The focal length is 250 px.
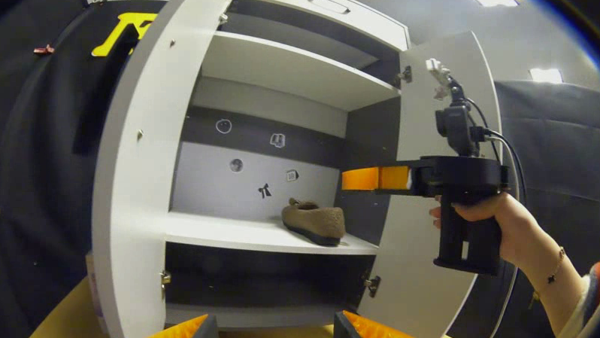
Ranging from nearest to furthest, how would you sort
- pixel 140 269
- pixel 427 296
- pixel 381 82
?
pixel 140 269 < pixel 427 296 < pixel 381 82

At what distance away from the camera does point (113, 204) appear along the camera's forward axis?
0.376 feet

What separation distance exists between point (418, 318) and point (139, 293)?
466mm

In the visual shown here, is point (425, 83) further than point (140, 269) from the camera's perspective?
Yes

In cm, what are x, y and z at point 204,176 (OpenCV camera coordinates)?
(-26.4, 1.9, 62.8)

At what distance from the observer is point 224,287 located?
50.5 centimetres

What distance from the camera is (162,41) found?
13.8cm

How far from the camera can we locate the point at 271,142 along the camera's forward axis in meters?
0.706

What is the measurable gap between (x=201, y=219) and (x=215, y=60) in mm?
455

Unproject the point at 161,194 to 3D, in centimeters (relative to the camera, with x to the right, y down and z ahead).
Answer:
(-17.8, 3.3, 27.2)

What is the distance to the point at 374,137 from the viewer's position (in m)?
0.655

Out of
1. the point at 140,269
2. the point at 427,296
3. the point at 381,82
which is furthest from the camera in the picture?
the point at 381,82

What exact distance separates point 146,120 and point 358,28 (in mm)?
618

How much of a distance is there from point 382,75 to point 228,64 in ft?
1.469

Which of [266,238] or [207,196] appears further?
[207,196]

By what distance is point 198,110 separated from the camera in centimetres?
62.8

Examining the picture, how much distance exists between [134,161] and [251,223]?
45.4 cm

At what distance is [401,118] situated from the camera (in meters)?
0.560

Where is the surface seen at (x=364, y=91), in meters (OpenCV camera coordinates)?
(0.182, -0.250, 0.630)

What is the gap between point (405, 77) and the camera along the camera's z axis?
0.565 meters

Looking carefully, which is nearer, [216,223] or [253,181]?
[216,223]

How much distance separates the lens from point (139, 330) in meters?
0.144

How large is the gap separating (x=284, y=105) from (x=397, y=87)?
13.46 inches
